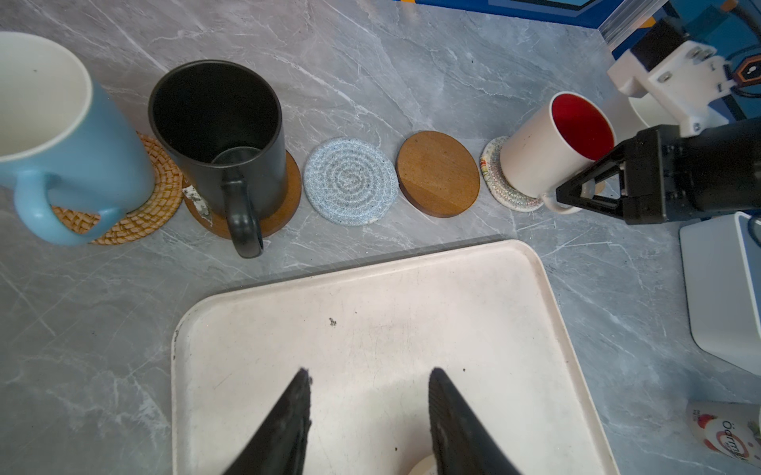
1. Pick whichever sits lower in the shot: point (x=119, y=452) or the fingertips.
In the shot, point (x=119, y=452) appears lower than the fingertips.
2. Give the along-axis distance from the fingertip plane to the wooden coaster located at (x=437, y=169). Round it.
26 cm.
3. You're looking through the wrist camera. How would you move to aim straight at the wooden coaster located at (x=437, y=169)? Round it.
Go 9 cm to the right and 1 cm up.
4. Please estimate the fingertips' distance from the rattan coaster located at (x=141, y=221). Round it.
Approximately 26 cm.
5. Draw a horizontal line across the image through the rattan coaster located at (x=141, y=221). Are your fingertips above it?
No.
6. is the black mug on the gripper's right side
no
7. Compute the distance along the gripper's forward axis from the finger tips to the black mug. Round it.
Approximately 18 cm.
